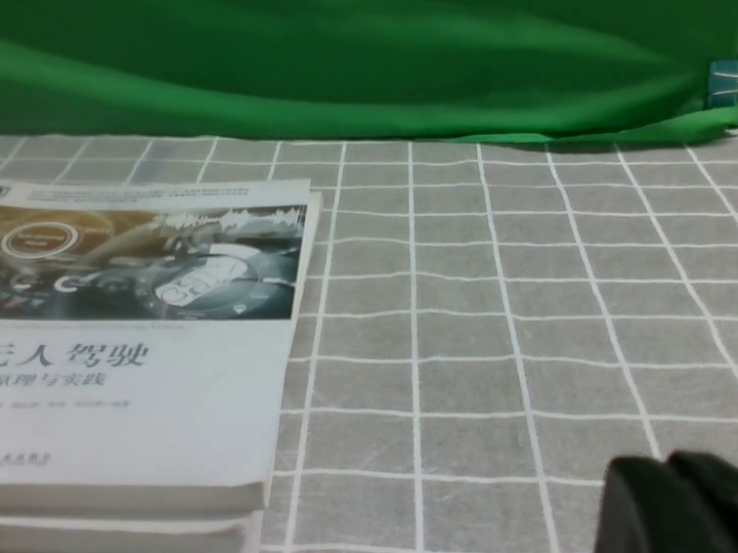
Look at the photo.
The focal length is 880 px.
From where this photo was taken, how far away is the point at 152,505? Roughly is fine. 32 centimetres
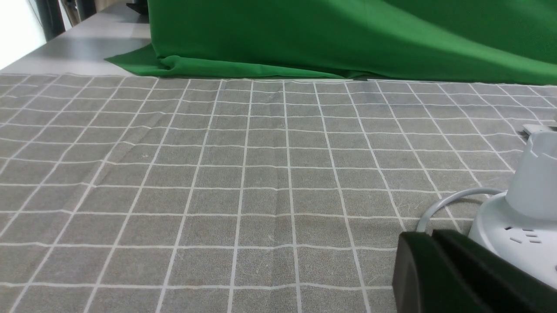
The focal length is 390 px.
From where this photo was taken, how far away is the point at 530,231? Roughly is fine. 30 centimetres
